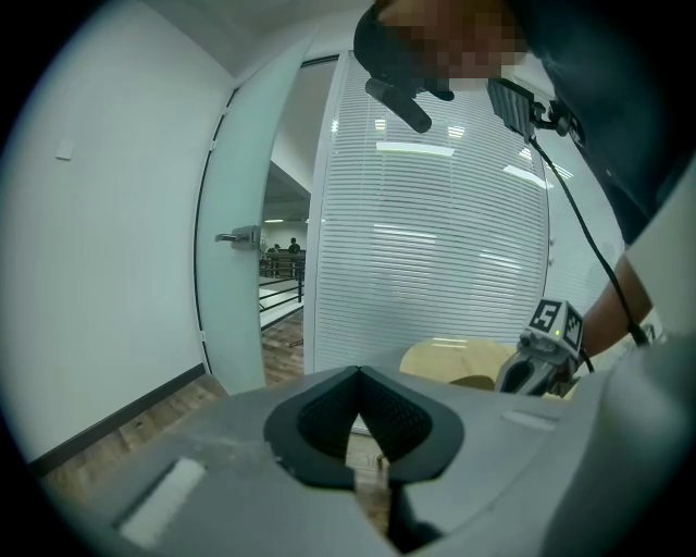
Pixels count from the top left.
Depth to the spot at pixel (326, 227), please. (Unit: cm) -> Somewhere near 65.9 centimetres.
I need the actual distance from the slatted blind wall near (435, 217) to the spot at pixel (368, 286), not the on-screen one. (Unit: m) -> Looks like 0.395 metres.
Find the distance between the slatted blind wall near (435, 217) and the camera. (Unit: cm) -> Approximately 59.0 centimetres.
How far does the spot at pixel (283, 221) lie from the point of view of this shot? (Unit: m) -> Somewhere near 3.517 metres.
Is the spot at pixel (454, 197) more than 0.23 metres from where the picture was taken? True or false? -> True
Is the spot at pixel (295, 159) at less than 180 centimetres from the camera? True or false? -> False
